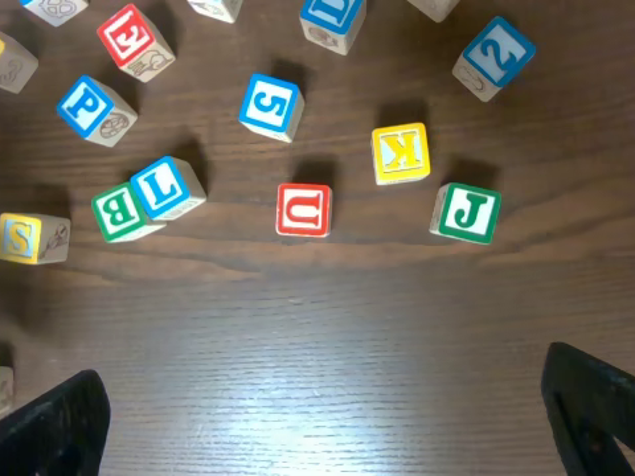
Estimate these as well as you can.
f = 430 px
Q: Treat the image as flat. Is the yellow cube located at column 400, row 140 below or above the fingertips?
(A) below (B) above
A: B
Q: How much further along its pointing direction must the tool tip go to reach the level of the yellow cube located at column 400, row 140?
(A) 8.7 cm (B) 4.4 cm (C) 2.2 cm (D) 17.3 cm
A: D
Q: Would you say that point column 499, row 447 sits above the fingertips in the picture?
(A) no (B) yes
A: A
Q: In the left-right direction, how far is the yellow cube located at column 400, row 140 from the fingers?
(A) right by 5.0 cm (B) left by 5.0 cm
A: A
